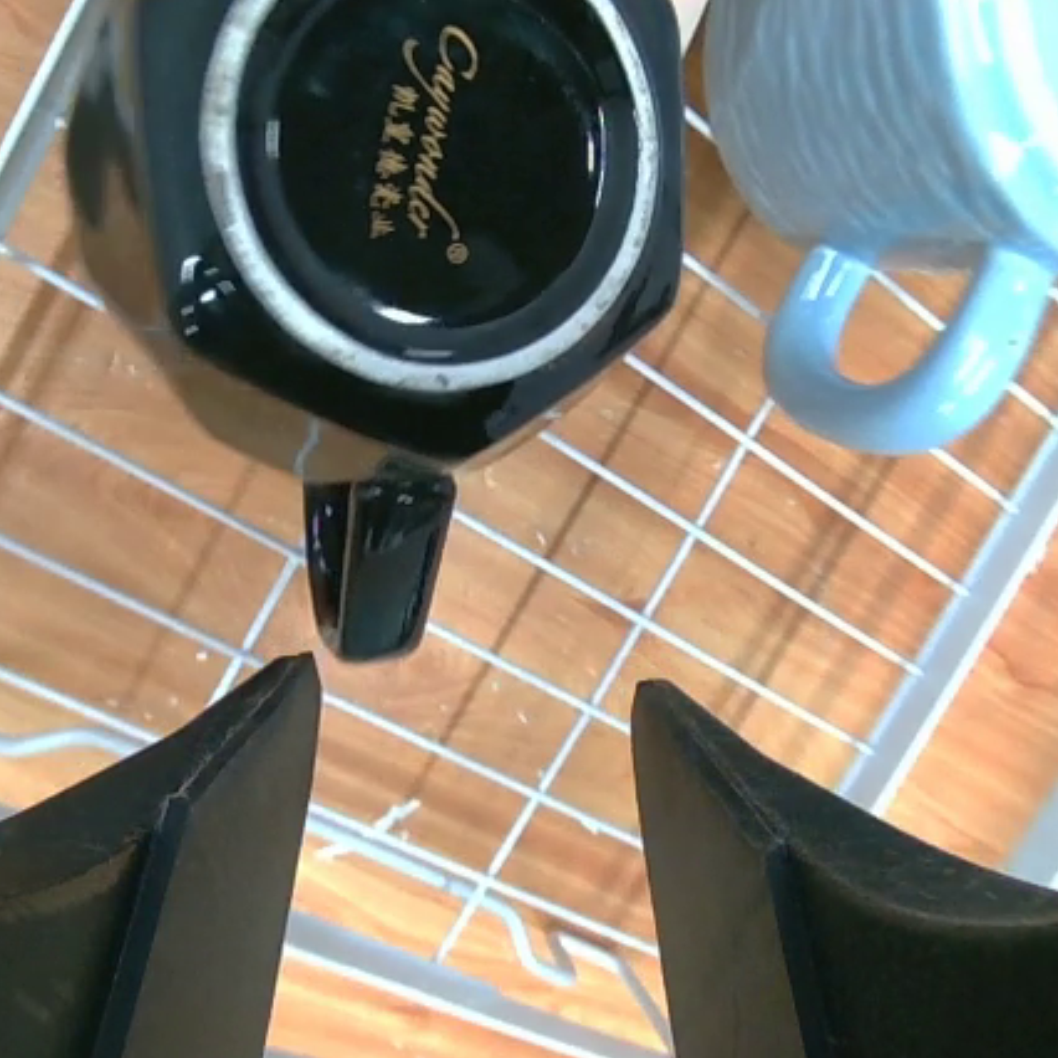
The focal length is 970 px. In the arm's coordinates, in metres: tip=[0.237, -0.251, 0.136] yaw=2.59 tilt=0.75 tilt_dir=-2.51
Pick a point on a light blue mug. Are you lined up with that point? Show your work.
Light blue mug: at (1012, 127)
Spot straight below the gripper: (429, 655)
Error right in the image ≈ 0.080 m
Error up in the image ≈ 0.088 m
Image right, in the arm's axes = (cos(yaw), sin(yaw)) = (cos(2.59), sin(2.59)) = (-0.852, 0.524)
Image up, in the arm's axes = (-sin(yaw), cos(yaw)) = (-0.524, -0.852)
Move = error right * image right + error up * image up = 0.080 * (-0.852, 0.524) + 0.088 * (-0.524, -0.852) = (-0.114, -0.033) m
Goal = tip + move = (0.237, -0.251) + (-0.114, -0.033) = (0.123, -0.284) m
Length of the move = sqrt((-0.114)^2 + (-0.033)^2) = 0.119 m
Lined up (within 0.02 m)? 0.119 >= 0.02, so no
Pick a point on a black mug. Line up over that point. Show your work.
Black mug: at (376, 202)
Spot straight below the gripper: (429, 655)
Error right in the image ≈ -0.024 m
Error up in the image ≈ 0.065 m
Image right, in the arm's axes = (cos(yaw), sin(yaw)) = (cos(2.59), sin(2.59)) = (-0.852, 0.524)
Image up, in the arm's axes = (-sin(yaw), cos(yaw)) = (-0.524, -0.852)
Move = error right * image right + error up * image up = -0.024 * (-0.852, 0.524) + 0.065 * (-0.524, -0.852) = (-0.014, -0.068) m
Goal = tip + move = (0.237, -0.251) + (-0.014, -0.068) = (0.223, -0.319) m
Length of the move = sqrt((-0.014)^2 + (-0.068)^2) = 0.069 m
Already lined up (within 0.02 m)? 0.069 >= 0.02, so no
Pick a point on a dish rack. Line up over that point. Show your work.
Dish rack: at (565, 947)
Spot straight below the gripper: (429, 655)
Error right in the image ≈ 0.075 m
Error up in the image ≈ -0.132 m
Image right, in the arm's axes = (cos(yaw), sin(yaw)) = (cos(2.59), sin(2.59)) = (-0.852, 0.524)
Image up, in the arm's axes = (-sin(yaw), cos(yaw)) = (-0.524, -0.852)
Move = error right * image right + error up * image up = 0.075 * (-0.852, 0.524) + (-0.132) * (-0.524, -0.852) = (0.005, 0.152) m
Goal = tip + move = (0.237, -0.251) + (0.005, 0.152) = (0.242, -0.099) m
Length of the move = sqrt(0.005^2 + 0.152^2) = 0.152 m
Already lined up (within 0.02 m)? 0.152 >= 0.02, so no
